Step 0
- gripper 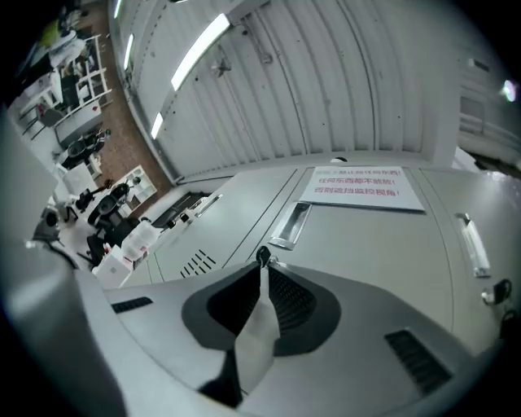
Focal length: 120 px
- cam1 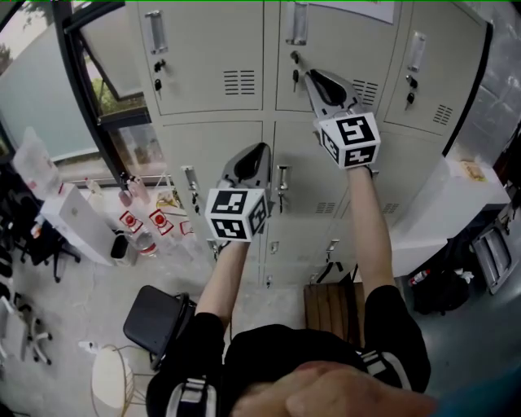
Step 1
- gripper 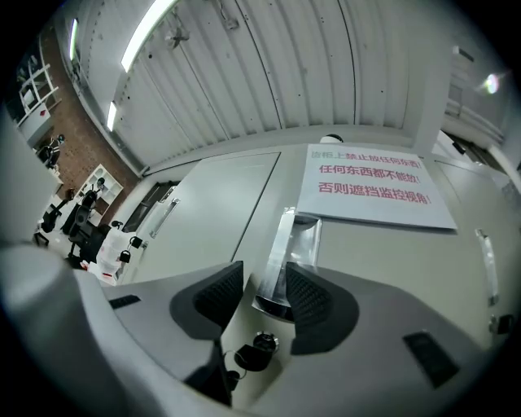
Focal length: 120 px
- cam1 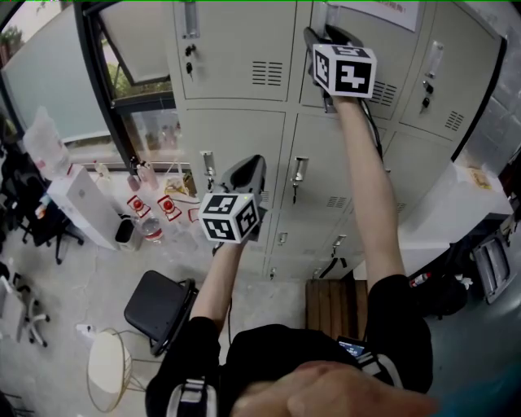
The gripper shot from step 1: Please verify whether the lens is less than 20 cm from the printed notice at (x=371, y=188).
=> yes
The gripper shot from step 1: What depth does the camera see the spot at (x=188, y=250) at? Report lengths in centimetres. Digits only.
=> 16
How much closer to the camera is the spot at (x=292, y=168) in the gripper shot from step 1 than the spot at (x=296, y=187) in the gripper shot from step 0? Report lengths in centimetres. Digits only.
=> 7
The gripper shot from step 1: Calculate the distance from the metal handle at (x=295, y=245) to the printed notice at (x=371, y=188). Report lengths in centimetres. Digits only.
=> 12
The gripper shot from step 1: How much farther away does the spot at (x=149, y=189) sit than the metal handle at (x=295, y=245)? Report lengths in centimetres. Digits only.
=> 269
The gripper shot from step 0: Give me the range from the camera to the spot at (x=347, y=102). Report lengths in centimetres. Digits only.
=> 80
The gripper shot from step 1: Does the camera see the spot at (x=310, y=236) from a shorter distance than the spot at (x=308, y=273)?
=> no
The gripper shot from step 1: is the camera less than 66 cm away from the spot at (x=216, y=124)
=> no
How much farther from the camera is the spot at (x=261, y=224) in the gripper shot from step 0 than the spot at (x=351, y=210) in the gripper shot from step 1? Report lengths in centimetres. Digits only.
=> 10
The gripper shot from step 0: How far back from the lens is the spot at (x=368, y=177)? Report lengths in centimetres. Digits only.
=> 21
